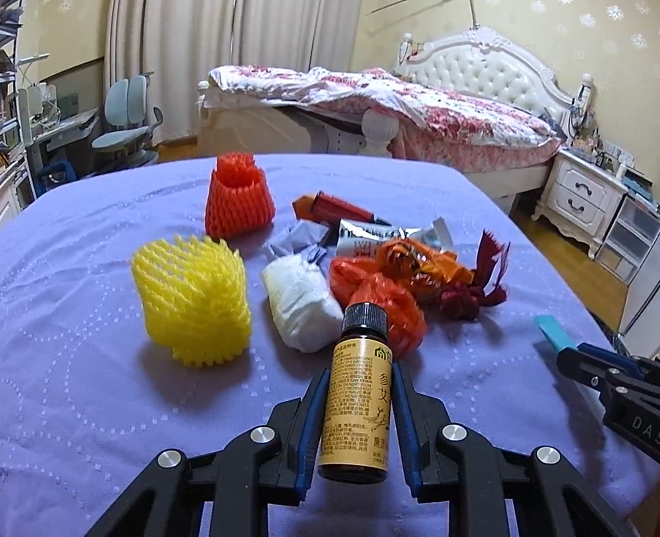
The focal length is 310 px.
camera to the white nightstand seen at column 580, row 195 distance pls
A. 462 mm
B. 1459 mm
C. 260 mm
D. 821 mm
B
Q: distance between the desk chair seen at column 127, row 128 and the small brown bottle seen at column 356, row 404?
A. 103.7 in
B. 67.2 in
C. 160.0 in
A
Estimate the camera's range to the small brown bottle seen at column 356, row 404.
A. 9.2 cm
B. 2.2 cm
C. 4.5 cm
A
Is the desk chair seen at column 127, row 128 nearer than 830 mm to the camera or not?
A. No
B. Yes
A
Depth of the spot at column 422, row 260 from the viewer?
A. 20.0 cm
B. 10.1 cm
A
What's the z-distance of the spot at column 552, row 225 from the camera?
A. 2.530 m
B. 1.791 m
B
